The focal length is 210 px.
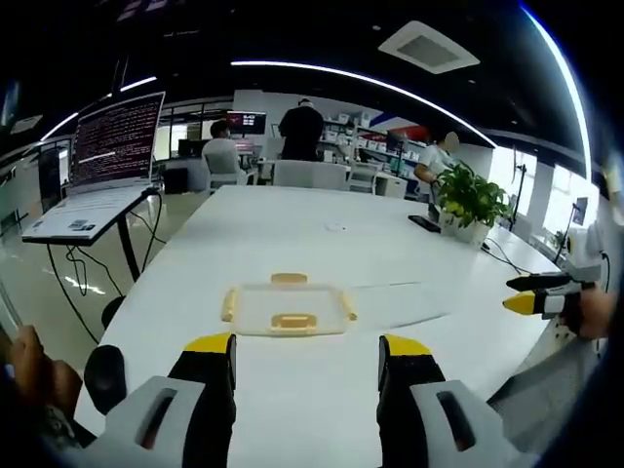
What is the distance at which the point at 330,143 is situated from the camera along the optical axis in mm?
5014

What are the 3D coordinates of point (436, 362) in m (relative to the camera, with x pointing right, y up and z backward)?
(0.187, -0.177, -0.222)

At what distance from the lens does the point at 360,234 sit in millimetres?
623

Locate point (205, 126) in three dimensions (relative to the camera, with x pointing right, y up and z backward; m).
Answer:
(-2.632, 2.919, -4.148)

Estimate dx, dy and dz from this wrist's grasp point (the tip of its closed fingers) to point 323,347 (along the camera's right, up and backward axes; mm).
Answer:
(21, -91, -126)

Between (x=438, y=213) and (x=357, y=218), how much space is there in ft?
1.514

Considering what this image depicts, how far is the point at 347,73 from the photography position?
3.133 meters

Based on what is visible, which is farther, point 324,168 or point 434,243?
point 324,168

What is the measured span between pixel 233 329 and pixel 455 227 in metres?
0.899

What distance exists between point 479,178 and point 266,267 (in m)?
0.888

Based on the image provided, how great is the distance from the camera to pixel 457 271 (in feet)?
1.543

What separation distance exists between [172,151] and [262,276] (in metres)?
5.320

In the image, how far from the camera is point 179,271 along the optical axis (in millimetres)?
349

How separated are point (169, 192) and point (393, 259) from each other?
4.494m

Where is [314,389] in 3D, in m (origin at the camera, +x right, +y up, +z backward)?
(0.006, -0.169, -0.191)

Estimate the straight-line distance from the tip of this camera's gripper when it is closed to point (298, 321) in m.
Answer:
0.143

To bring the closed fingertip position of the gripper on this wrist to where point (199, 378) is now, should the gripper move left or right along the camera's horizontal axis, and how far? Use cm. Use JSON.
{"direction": "left", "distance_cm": 4.2}

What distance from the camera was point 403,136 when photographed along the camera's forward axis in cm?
389.6

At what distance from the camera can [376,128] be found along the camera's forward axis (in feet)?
16.252

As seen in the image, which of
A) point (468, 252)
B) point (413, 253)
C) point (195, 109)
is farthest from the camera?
point (195, 109)

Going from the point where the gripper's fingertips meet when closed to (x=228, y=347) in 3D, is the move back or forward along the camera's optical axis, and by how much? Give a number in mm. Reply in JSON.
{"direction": "back", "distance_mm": 37}

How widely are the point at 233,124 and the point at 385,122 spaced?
4.296 m

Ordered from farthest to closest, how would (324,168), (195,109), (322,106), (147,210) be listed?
1. (322,106)
2. (195,109)
3. (147,210)
4. (324,168)

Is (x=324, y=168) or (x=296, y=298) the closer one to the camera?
(x=296, y=298)

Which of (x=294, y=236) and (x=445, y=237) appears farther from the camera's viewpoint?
(x=445, y=237)

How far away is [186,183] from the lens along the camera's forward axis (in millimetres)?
3609

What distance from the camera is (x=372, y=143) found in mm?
4672
